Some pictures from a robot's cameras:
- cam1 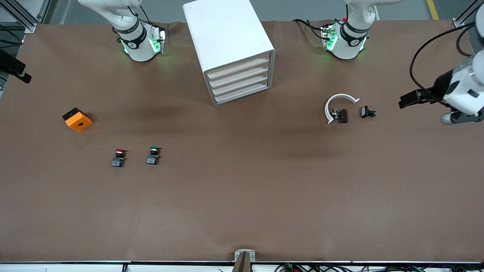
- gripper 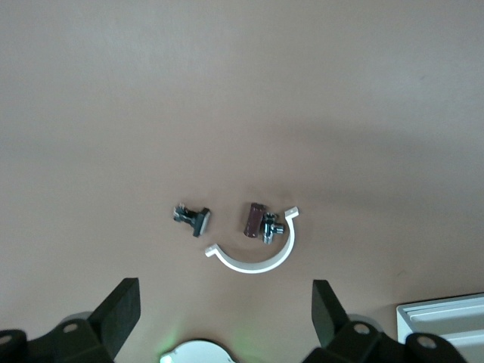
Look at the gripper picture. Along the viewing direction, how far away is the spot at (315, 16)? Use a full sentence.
The photo places the spot at (315, 16) at a depth of 45.8 centimeters.
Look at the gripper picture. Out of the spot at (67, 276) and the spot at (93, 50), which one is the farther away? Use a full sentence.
Between the spot at (67, 276) and the spot at (93, 50), the one lying at greater depth is the spot at (67, 276).
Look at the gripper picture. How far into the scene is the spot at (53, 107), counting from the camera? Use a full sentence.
In camera coordinates, the spot at (53, 107) has a depth of 51.0 centimeters.
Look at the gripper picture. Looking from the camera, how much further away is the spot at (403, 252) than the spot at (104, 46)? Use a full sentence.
The depth gap between the spot at (104, 46) and the farther spot at (403, 252) is 11.3 centimeters.
